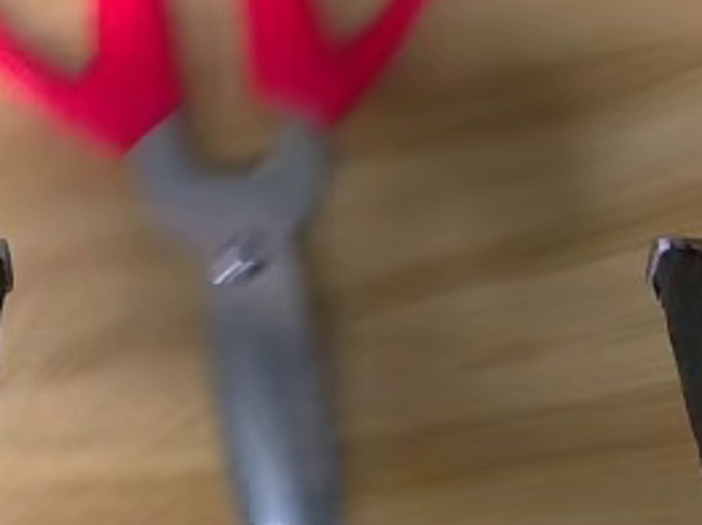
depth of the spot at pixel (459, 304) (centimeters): 15.5
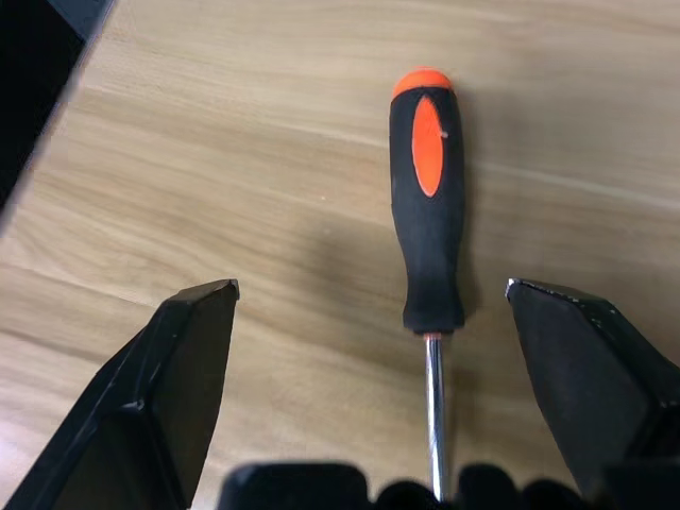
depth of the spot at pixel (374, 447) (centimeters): 12.9
